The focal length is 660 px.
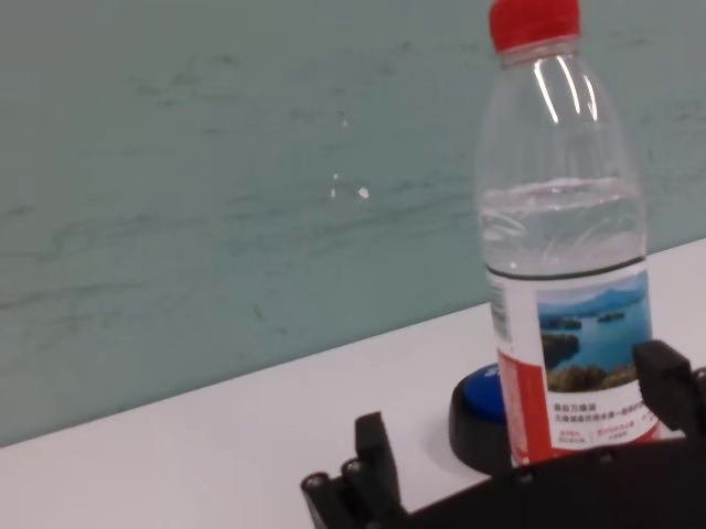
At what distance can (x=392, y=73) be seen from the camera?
1.744 feet

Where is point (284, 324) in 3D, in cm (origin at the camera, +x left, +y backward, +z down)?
(6.3, -54.1, 3.9)

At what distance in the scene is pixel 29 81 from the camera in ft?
1.445

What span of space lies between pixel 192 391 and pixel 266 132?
21.0 cm

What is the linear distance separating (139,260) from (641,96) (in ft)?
1.553

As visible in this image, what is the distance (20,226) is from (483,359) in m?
0.339

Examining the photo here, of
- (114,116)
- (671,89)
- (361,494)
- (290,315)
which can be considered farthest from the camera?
(671,89)

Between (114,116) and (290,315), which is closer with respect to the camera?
(114,116)

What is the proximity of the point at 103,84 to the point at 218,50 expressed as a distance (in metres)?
0.084

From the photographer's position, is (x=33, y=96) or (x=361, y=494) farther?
(x=33, y=96)

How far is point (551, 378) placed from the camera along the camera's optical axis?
254 millimetres

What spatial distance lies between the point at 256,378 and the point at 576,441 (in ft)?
1.037

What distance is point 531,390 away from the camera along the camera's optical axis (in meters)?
0.262

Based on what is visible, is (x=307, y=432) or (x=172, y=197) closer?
(x=307, y=432)

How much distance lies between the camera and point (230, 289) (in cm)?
51.9

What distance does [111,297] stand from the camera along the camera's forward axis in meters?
0.488

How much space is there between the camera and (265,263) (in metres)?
0.525

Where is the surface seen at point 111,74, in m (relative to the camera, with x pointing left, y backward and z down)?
(0.171, -0.458, -0.139)

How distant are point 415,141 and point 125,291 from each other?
25.8cm

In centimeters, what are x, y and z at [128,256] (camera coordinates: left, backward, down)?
(17.0, -48.7, -1.5)

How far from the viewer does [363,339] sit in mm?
569

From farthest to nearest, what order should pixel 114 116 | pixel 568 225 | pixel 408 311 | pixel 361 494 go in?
1. pixel 408 311
2. pixel 114 116
3. pixel 568 225
4. pixel 361 494

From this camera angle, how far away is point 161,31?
18.26 inches
